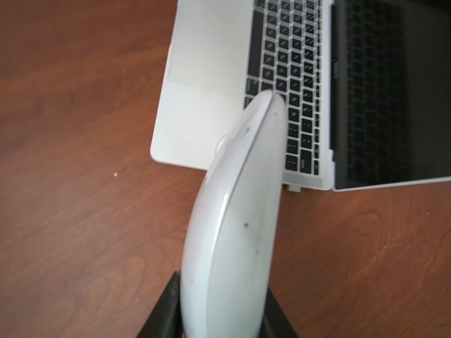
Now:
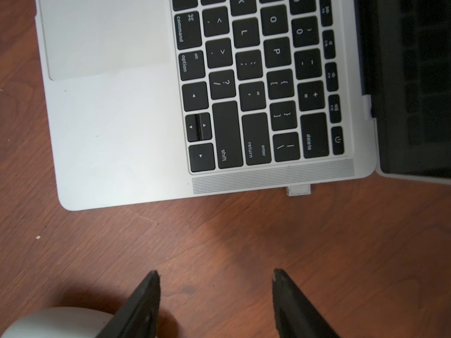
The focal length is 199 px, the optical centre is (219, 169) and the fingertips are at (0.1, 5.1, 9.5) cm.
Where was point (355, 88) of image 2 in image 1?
[326, 144]
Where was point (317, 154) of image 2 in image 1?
[305, 171]
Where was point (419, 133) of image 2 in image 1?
[353, 173]
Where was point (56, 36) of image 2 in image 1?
[179, 59]
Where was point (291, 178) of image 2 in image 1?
[292, 180]
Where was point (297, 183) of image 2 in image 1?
[294, 184]
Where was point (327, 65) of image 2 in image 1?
[315, 129]
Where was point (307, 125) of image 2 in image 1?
[303, 154]
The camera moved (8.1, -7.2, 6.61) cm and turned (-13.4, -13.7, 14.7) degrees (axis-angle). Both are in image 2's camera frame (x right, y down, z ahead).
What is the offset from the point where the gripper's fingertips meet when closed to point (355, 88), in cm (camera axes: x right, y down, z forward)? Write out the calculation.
Same point in image 1: (326, 144)
Lens distortion: small
Corrected for the turn = (326, 144) rotated by (13.4, 13.7, -14.7) degrees = (391, 43)
Parallax in y = 43 - 88 = -45 px
Pixels from centre = 43 - 169 = -126 px
Depth = (focal length · move down - pixels from centre · move ahead) / parallax = (199 · (-7.2) - (-126) · 6.61) / (-45) = (-1432.8 - (-832.86)) / (-45) = -599.94 / (-45) = 13.3 cm
Right of the camera ≈ 9.1 cm
Down from the camera ≈ -5.1 cm
From the fingertips = (right, down, depth) - fingertips = (9.1, -5.1, 13.3) - (0.1, 5.1, 9.5) = (9.0, -10.2, 3.8) cm
Between the fingers? no
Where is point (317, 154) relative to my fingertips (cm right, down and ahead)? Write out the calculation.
Same point in image 1: (305, 171)
Lens distortion: small
Corrected for the turn = (305, 171) rotated by (13.4, 13.7, -14.7) degrees = (365, 87)
Parallax in y = 87 - 154 = -67 px
Pixels from centre = 87 - 169 = -82 px
Depth = (focal length · move down - pixels from centre · move ahead) / parallax = (199 · (-7.2) - (-82) · 6.61) / (-67) = (-1432.8 - (-542.02)) / (-67) = -890.78 / (-67) = 13.3 cm
Right of the camera = (x - centre x) · depth / focal length = (317 - 219) · 13.3 / 199 = 6.5 cm
Down from the camera = (y - centre y) · depth / focal length = (154 - 169) · 13.3 / 199 = -1.0 cm
From the fingertips = (right, down, depth) - fingertips = (6.5, -1.0, 13.3) - (0.1, 5.1, 9.5) = (6.4, -6.1, 3.8) cm
Between the fingers? no
